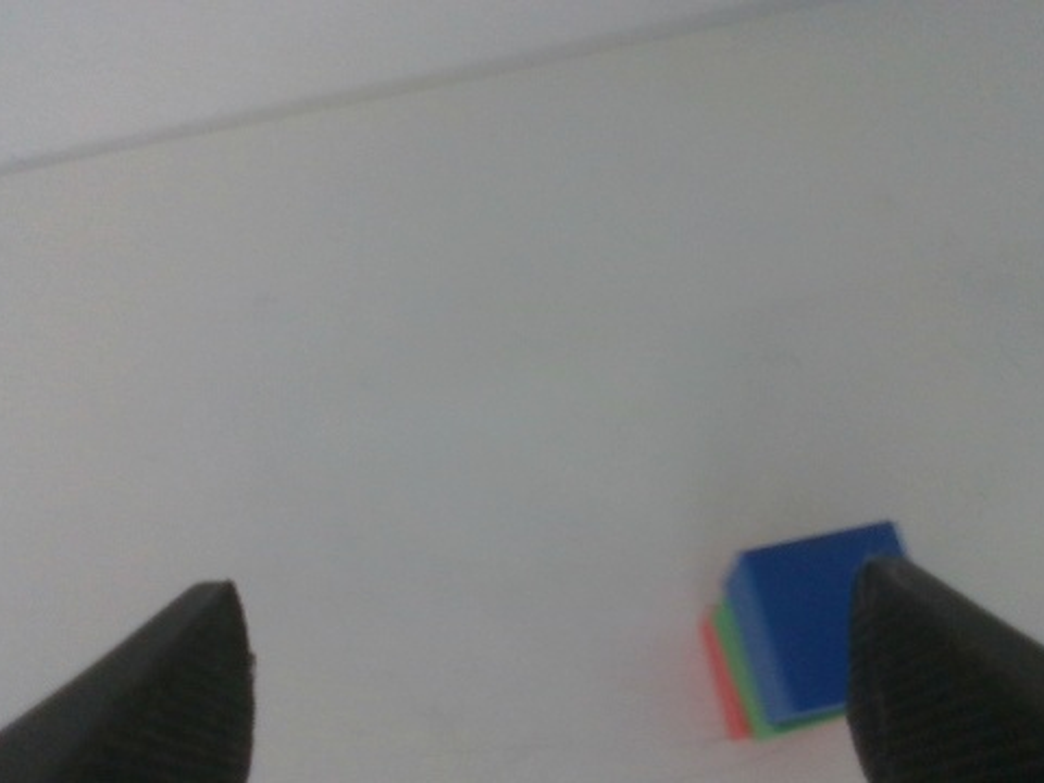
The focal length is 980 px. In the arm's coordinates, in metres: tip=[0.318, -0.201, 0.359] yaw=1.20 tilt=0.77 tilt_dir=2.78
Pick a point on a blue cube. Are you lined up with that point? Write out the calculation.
Blue cube: pixel (814, 620)
Where the gripper would land if lowered vertically: (567, 766)
Offset right in the image ≈ 0.078 m
Offset up in the image ≈ 0.035 m
Image right, in the arm's axes = (cos(yaw), sin(yaw)) = (cos(1.20), sin(1.20)) = (0.362, 0.932)
Image up, in the arm's axes = (-sin(yaw), cos(yaw)) = (-0.932, 0.362)
Move = offset right × image right + offset up × image up = 0.078 × (0.362, 0.932) + 0.035 × (-0.932, 0.362) = (-0.004, 0.085) m
Target = tip + move = (0.318, -0.201) + (-0.004, 0.085) = (0.314, -0.116) m
Length of the move = √((-0.004)² + 0.085²) = 0.085 m
Lined up (within 0.02 m)? 0.085 ≥ 0.02, so no
